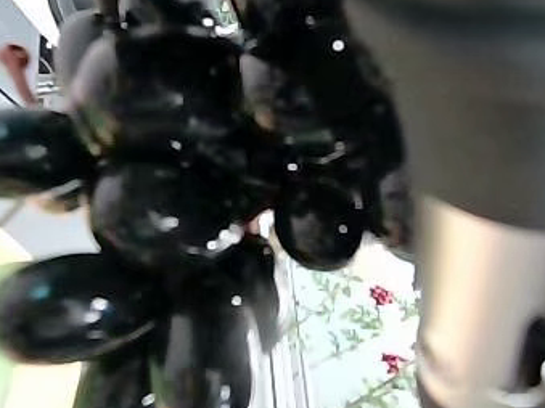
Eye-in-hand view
What's the distance from my viewpoint to the spot at (164, 371)? Tell me briefly.
From where the picture was taken, the spot at (164, 371) is about 9.0 centimetres away.
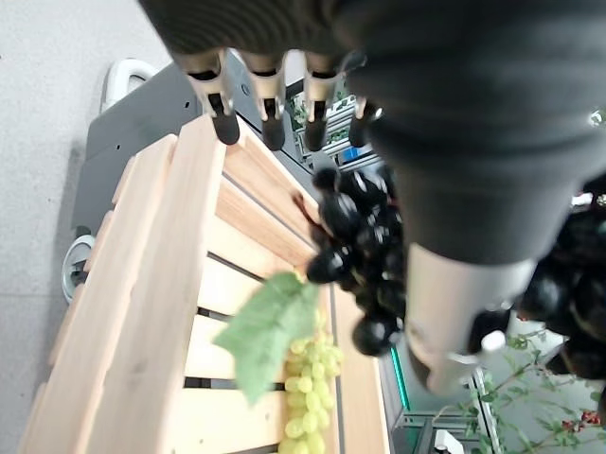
What's the distance from my viewpoint to the spot at (247, 364)? Tell me briefly.
From where the picture was taken, the spot at (247, 364) is about 17.3 centimetres away.
